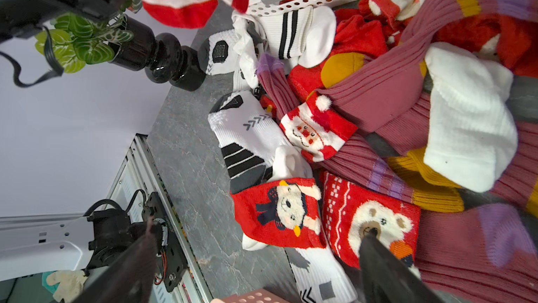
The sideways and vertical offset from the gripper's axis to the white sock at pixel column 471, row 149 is 7.0 inches to the right and 0.9 inches down.
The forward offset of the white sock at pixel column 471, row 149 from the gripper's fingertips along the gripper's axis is 4.1 inches.
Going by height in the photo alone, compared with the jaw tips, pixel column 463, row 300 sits lower.
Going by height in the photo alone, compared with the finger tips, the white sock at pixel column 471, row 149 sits higher.
